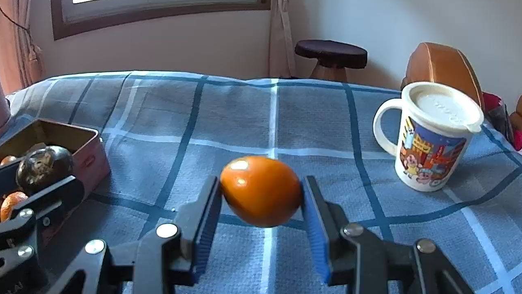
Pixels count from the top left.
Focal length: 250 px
Prompt: Who's farther from the camera here, the cartoon mug seen at (441, 119) or the small orange seen at (262, 189)? Use a full sentence.
Response: Between the small orange seen at (262, 189) and the cartoon mug seen at (441, 119), the one that lies farther from the camera is the cartoon mug.

Prompt: The small orange seen at (262, 189) less wide than 3 inches? True or false?
Response: True

Prompt: Report the depth value at the dark stool seen at (335, 56). No need to be exact. Use a full sentence.
Response: Seen from the camera, the dark stool seen at (335, 56) lies at a depth of 72 inches.

